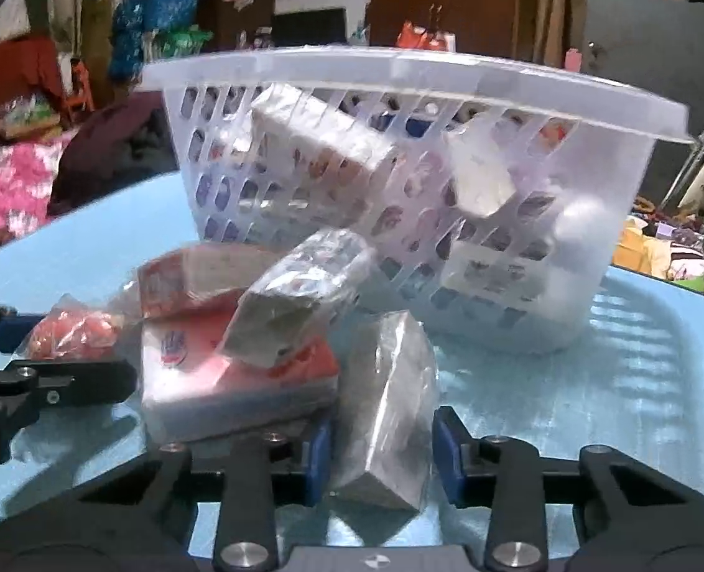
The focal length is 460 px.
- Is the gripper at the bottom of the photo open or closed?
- The gripper is open, with its two fingers apart on either side of a wrapped packet.
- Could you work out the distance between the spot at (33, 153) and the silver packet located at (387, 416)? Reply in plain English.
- 1.812 m or so.
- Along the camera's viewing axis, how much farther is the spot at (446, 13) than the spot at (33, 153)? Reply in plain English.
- Around 0.678 m deeper.
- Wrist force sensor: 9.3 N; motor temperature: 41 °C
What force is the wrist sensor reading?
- The wrist force sensor is reading 9.3 N.
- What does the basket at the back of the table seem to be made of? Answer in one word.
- Plastic
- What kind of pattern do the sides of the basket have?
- The sides of the basket have rows of slanted, rounded holes.
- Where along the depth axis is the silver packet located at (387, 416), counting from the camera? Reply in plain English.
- It's roughly 0.127 m from the lens.
